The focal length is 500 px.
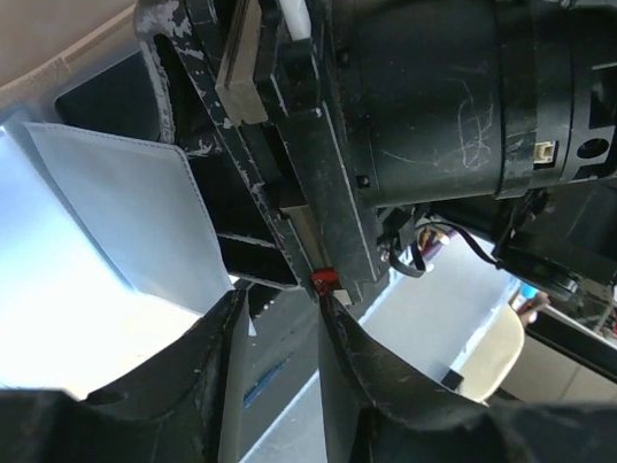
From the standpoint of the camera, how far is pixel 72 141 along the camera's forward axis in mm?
144

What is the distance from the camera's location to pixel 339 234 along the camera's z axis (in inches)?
4.84

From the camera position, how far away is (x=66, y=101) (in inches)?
5.97

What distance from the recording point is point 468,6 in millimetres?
106

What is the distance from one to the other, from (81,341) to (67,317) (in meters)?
0.02

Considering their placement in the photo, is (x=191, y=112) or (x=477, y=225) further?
(x=477, y=225)

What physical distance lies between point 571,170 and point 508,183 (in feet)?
0.04

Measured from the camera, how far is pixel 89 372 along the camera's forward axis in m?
0.22

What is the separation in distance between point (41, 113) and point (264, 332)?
201 millimetres

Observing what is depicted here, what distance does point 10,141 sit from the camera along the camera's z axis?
5.81 inches

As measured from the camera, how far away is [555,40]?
0.10 meters

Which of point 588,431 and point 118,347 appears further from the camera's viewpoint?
point 118,347

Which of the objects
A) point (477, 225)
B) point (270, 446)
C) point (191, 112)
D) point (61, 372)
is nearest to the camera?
point (191, 112)

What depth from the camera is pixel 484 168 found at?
0.12 m

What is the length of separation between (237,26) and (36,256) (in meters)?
0.13

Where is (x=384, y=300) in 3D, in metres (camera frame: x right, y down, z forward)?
(0.067, 0.062, 0.448)

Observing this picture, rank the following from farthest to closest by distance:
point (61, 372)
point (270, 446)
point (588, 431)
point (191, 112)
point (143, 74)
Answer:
point (270, 446) > point (61, 372) > point (143, 74) > point (191, 112) > point (588, 431)

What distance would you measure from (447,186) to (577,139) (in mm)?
28

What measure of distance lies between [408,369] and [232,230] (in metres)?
0.08

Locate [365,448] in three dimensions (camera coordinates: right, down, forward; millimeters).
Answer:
(7, 28, 63)

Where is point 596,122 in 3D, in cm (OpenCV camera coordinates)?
(6.0, -2.3, 10.7)

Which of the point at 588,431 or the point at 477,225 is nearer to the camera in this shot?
the point at 588,431

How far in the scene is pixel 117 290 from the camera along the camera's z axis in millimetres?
209
